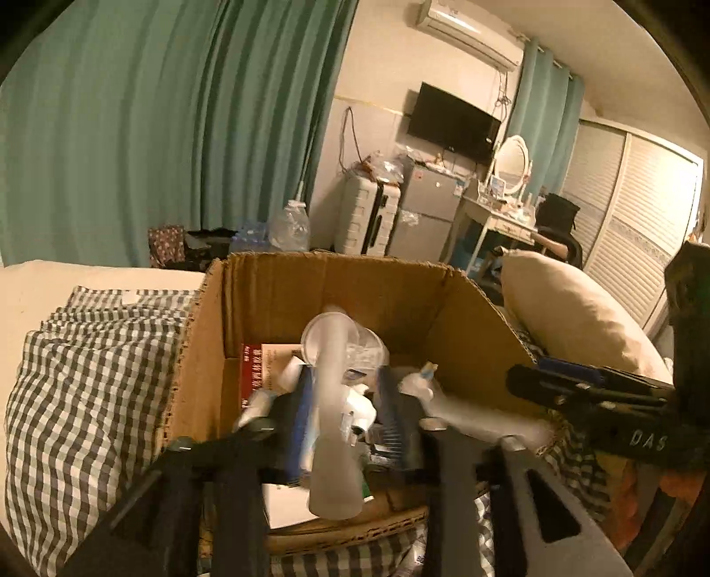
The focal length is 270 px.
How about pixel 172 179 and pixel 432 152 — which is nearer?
pixel 172 179

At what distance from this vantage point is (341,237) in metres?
1.823

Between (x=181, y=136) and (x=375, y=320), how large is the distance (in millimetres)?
1756

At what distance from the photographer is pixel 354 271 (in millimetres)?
277

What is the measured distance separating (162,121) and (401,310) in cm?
156.4

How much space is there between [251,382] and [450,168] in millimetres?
2211

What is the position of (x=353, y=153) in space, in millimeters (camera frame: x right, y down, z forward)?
(38, -1093, 1781)

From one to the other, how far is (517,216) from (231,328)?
7.507 feet

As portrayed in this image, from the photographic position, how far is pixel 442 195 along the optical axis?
5.395 feet

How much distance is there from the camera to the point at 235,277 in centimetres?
24.5

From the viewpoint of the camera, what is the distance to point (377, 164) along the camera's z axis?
1.603 metres

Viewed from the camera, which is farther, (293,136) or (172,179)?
(293,136)

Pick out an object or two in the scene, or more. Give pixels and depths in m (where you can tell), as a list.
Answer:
- tube (333,426)
- cardboard box (266,306): 0.275 m

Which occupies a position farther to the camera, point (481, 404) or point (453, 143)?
point (453, 143)

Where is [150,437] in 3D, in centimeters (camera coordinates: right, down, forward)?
(-20.5, 13.7, 20.5)

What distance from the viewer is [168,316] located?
32.1 centimetres

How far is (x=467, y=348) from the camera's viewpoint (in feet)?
0.923

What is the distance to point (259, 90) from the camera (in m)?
1.347
